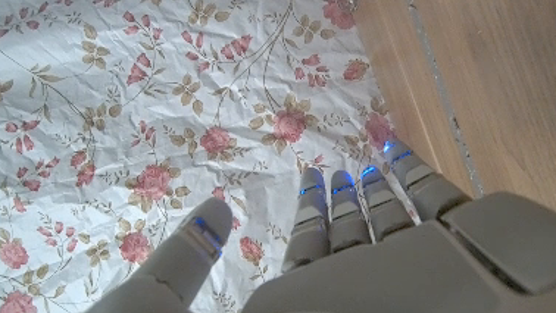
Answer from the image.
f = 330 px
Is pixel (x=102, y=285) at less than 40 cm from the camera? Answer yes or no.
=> no
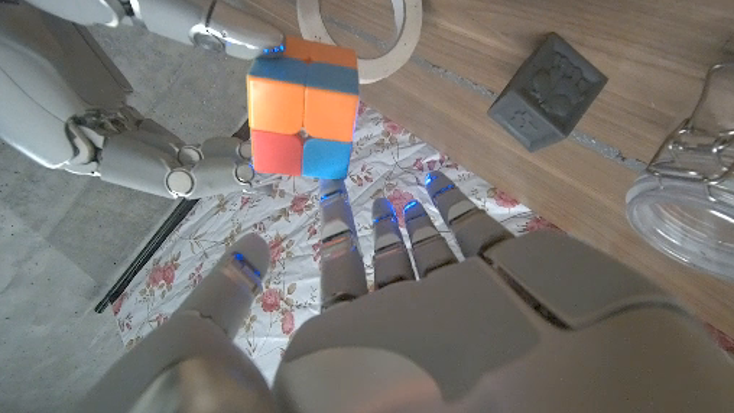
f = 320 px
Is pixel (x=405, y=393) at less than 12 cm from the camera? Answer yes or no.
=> yes
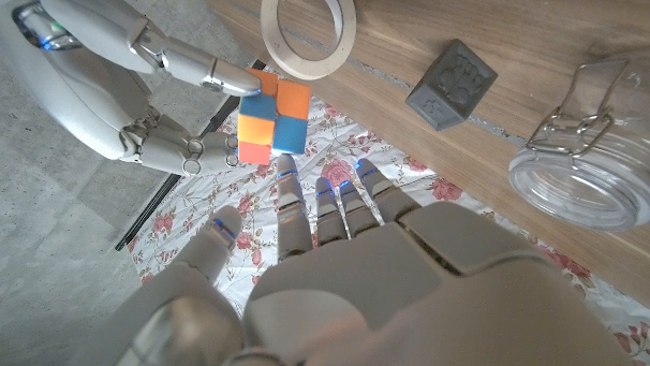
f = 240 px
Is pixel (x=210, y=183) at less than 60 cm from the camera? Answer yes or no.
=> no
